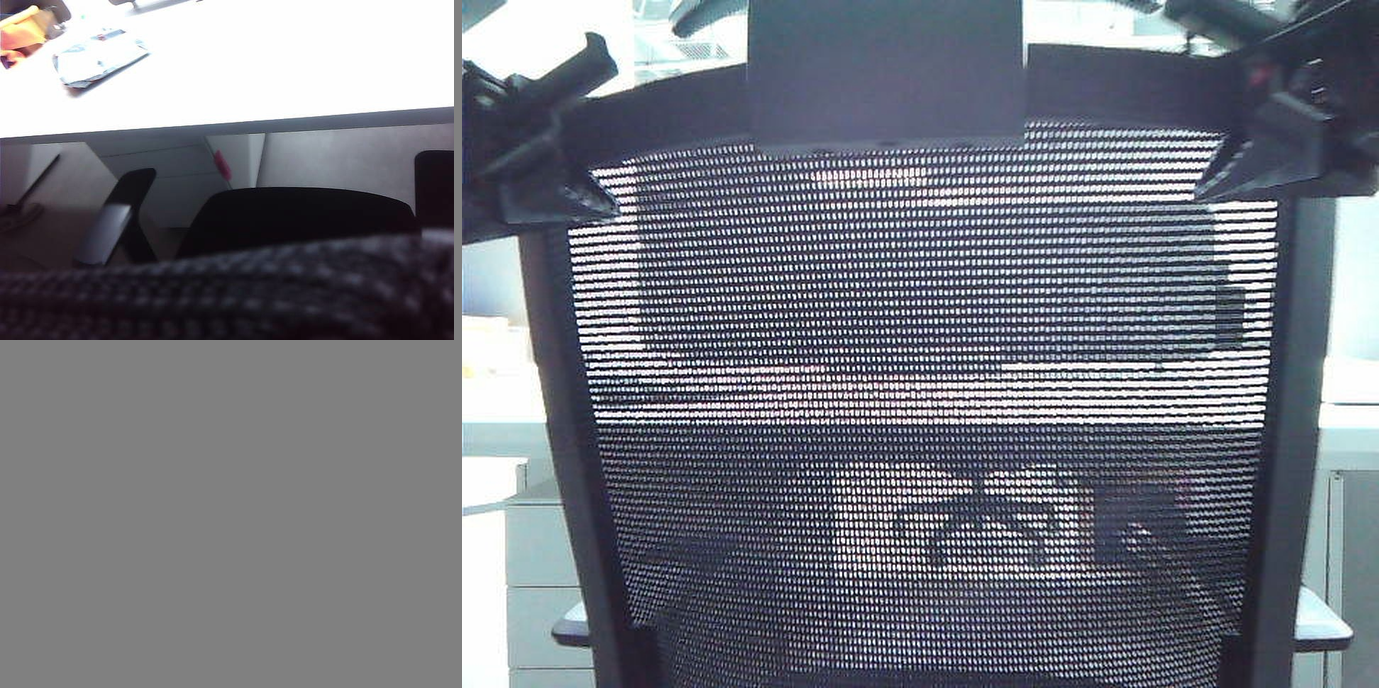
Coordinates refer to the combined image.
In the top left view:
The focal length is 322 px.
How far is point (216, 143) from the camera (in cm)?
101.5
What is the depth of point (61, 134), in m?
0.663
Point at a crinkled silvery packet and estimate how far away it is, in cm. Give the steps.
Pixel: (100, 57)
Opposite edges: (59, 76), (134, 38)
Size in the image = √((134 - 59)² + (76 - 38)²) = 84 px
Actual size ≈ 21.2 cm
Distance = focal length · actual size / size in the image = 322 · 21.2 / 84 = 81.3 cm
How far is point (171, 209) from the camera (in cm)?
131.4
